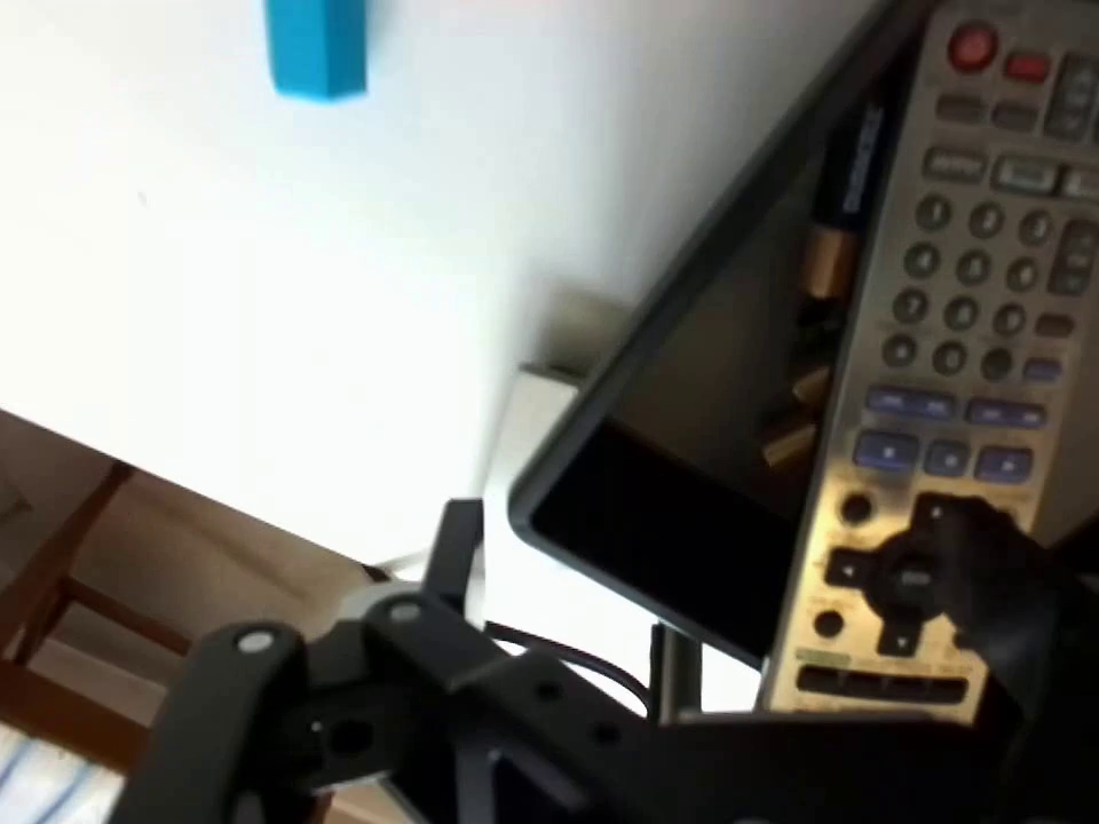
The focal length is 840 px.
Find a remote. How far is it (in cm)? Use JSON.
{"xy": [1045, 72], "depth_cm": 14.7}
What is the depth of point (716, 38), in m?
0.187
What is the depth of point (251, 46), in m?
0.204
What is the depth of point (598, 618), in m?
0.310
